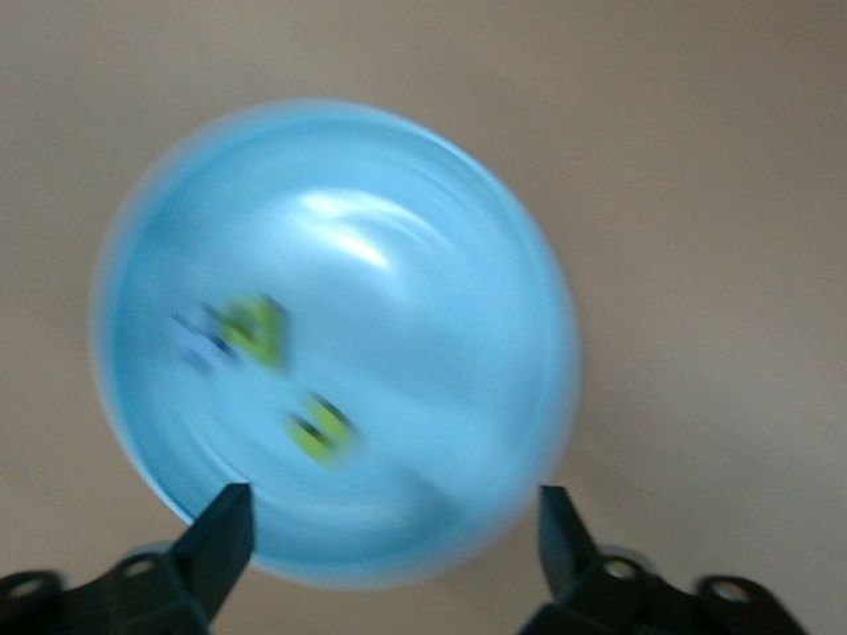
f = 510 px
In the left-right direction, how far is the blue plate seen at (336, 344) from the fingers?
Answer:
left by 1.2 inches
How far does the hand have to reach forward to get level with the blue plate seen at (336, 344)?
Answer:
2.9 inches
